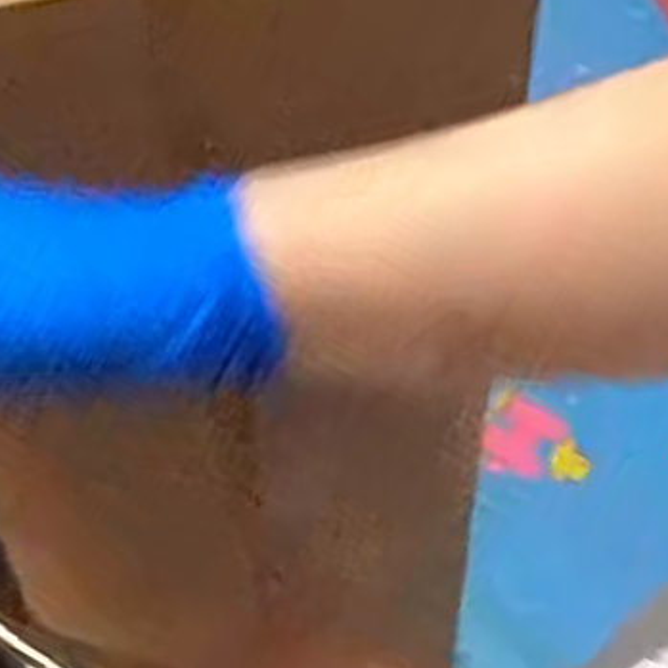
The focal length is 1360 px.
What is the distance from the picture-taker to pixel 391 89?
2.107 feet

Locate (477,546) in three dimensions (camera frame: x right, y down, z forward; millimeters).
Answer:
(134, 197, 1298)

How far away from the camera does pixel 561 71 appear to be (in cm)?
174.9

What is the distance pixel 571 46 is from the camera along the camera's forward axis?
177.4 centimetres

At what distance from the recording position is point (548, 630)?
1303mm

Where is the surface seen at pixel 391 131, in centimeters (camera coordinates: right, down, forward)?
(2.8, -9.8, 65.6)

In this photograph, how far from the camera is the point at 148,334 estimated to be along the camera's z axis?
32.8 centimetres

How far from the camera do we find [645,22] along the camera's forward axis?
6.100 feet

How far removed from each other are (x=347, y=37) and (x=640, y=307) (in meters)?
0.302

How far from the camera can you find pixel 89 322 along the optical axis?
325mm

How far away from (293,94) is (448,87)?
75 mm

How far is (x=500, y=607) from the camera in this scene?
1.303m

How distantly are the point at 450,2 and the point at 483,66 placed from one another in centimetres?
4.1

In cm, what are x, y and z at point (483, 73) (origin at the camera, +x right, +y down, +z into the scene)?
(7.2, -12.5, 64.9)

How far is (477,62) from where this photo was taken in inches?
25.35

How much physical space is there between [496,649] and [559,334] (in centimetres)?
99.3
